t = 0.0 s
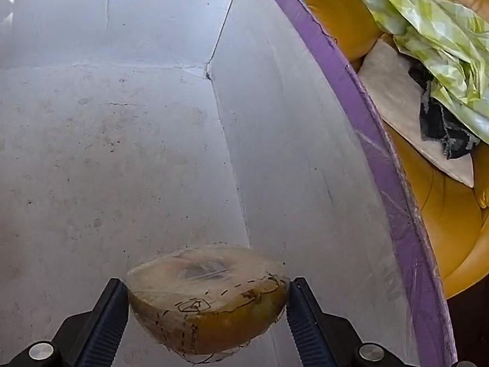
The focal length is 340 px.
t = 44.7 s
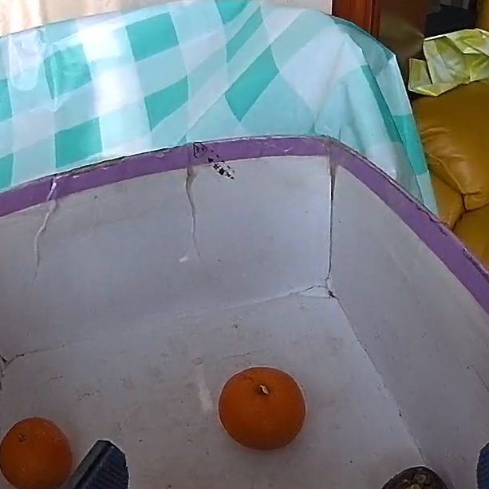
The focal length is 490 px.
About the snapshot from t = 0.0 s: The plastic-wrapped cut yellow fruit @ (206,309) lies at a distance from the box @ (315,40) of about 13.5 centimeters.
